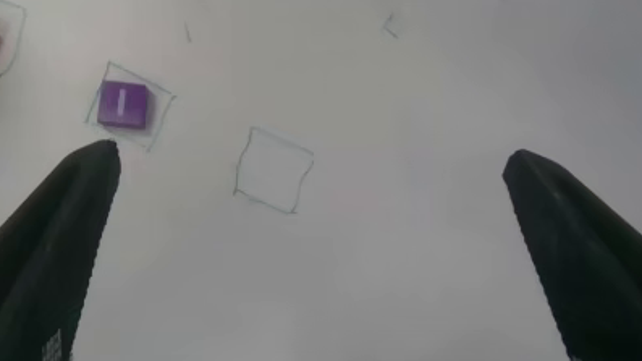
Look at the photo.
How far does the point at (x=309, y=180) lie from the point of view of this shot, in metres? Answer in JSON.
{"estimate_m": 0.383}
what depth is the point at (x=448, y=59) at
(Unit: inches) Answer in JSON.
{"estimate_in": 15.9}
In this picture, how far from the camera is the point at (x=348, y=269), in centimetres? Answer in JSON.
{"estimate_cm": 38.6}
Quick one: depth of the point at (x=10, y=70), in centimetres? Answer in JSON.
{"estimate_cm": 34.6}
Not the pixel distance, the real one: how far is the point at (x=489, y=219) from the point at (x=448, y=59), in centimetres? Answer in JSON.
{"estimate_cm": 12.4}
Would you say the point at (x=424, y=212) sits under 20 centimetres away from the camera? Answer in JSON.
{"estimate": false}
